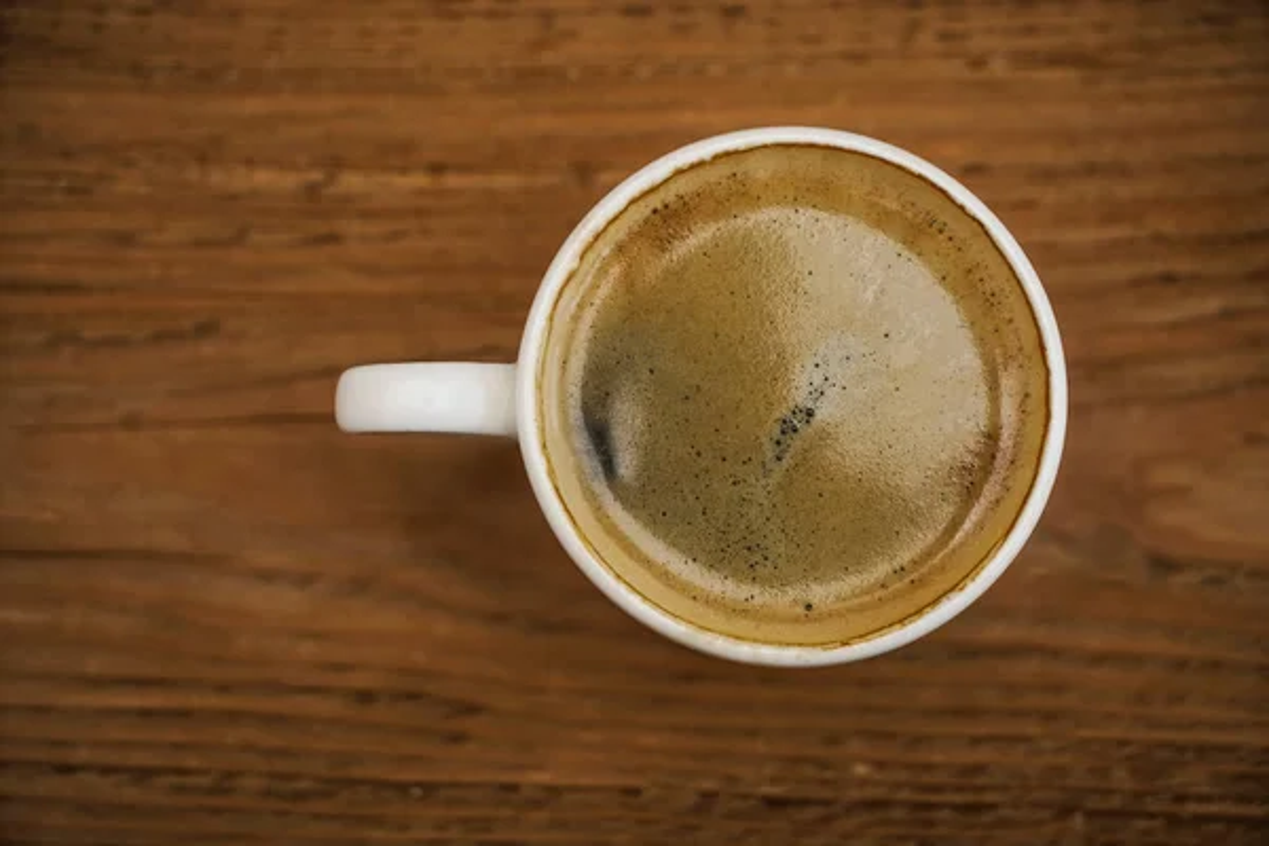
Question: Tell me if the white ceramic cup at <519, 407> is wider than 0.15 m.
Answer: no

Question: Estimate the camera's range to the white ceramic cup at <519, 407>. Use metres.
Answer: The camera is 0.295 m from the white ceramic cup at <519, 407>.

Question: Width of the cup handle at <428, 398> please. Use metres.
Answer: Approximately 0.011 m.

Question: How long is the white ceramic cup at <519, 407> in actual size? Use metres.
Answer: 0.114 m or so.

